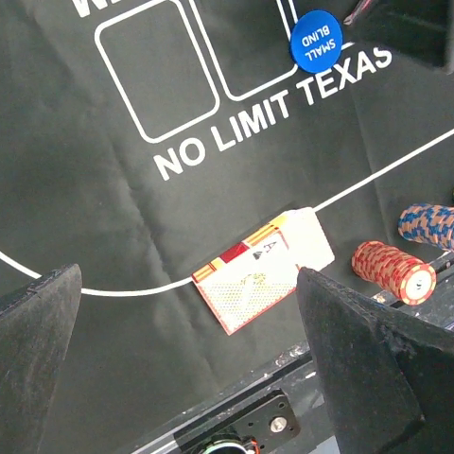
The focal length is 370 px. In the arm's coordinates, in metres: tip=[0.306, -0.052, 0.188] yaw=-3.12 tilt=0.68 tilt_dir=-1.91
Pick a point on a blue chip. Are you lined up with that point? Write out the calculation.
Blue chip: pixel (316, 40)
Spot straight below the gripper: (133, 203)
Offset right in the picture ~ 0.158 m
Offset up in the picture ~ 0.136 m
Picture right, in the arm's axes = (cos(yaw), sin(yaw)) = (cos(-3.12), sin(-3.12)) = (-1.000, -0.022)
Picture up, in the arm's axes = (-sin(yaw), cos(yaw)) = (0.022, -1.000)
Move = offset right * picture right + offset up * picture up = 0.158 * (-1.000, -0.022) + 0.136 * (0.022, -1.000) = (-0.155, -0.139) m
Target = tip + move = (0.306, -0.052) + (-0.155, -0.139) = (0.151, -0.191) m
Length of the move = sqrt((-0.155)**2 + (-0.139)**2) = 0.208 m
Lined up (within 0.02 m)? 0.208 >= 0.02, so no
